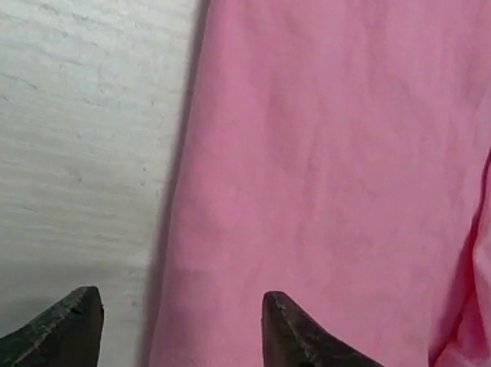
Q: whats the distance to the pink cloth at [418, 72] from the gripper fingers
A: Close to 128 mm.
